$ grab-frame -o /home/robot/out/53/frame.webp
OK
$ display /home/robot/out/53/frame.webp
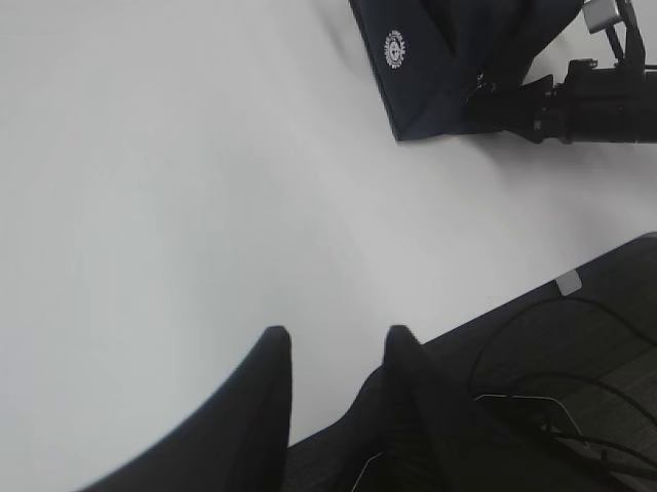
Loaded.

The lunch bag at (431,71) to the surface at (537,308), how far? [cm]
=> 93.2 centimetres
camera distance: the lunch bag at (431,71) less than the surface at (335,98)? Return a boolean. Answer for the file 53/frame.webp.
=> true
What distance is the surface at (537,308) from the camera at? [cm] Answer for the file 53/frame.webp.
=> 122.0 centimetres
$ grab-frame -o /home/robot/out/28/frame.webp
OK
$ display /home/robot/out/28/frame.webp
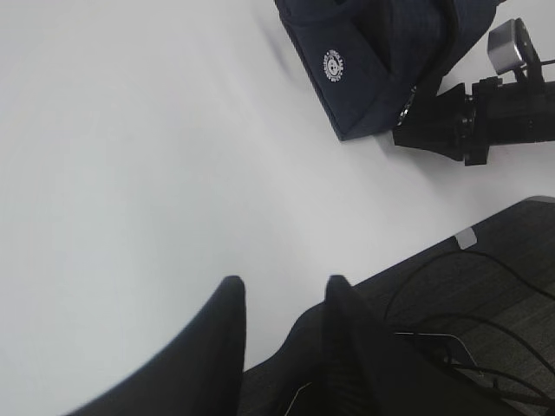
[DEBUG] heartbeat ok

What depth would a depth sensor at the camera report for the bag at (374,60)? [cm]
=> 42.4 centimetres
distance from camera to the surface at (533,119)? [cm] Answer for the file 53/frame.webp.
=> 41.7 centimetres
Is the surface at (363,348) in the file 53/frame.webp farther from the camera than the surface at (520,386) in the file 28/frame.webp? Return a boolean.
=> false
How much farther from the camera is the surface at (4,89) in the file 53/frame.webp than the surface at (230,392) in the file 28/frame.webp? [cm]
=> 44.1 centimetres
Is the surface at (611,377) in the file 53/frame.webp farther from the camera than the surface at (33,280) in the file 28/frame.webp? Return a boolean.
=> true
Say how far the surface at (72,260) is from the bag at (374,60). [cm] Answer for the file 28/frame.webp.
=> 37.9 centimetres
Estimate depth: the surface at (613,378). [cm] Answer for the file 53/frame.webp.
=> 117.9 centimetres
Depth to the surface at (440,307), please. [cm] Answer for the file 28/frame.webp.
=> 119.0 centimetres
